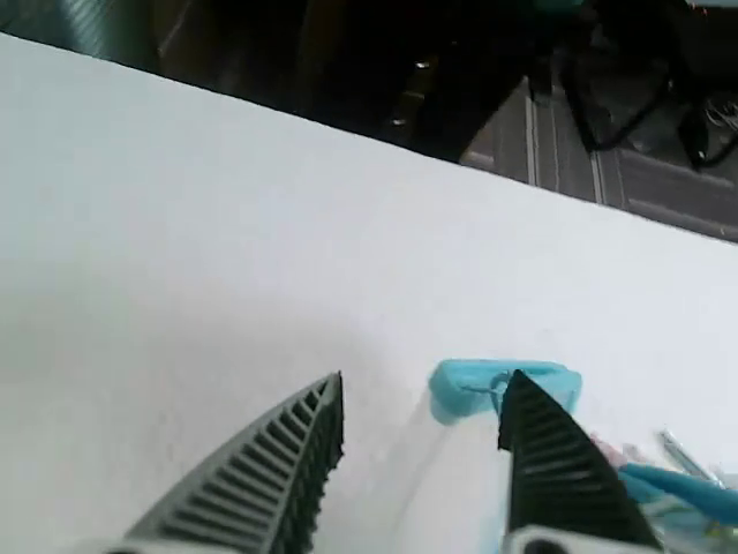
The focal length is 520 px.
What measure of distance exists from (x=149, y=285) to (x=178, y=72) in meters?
1.096

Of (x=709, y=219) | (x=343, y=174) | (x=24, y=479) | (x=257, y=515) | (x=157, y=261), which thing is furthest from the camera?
(x=709, y=219)

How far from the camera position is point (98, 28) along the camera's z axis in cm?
99.1

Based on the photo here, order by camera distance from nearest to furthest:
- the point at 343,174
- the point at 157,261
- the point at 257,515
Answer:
the point at 257,515, the point at 157,261, the point at 343,174

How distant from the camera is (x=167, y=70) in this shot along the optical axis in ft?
4.056

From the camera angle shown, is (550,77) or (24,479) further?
(550,77)

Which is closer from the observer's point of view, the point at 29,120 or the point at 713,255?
the point at 29,120

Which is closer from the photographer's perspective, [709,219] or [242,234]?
[242,234]

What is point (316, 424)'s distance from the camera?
0.115 meters

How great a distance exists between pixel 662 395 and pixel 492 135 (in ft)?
4.595

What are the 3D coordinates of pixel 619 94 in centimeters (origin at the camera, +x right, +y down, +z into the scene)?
(97.8, -72.3, 204.8)

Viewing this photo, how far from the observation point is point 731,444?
0.458 meters

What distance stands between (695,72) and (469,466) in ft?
5.474

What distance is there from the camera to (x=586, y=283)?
0.512m

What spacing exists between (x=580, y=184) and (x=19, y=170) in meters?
1.653

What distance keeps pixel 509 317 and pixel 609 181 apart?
152.7 cm

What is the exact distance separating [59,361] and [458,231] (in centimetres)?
34.7

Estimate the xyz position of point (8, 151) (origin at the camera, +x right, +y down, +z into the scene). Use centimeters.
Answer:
(-29.6, -10.4, 42.7)

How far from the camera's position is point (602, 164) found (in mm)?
1816

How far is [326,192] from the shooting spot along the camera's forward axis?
48.7 cm

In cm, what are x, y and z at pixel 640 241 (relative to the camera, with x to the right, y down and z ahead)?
(29.0, -4.0, 56.1)

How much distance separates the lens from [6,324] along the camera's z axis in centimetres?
35.9

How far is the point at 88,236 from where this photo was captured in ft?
1.335
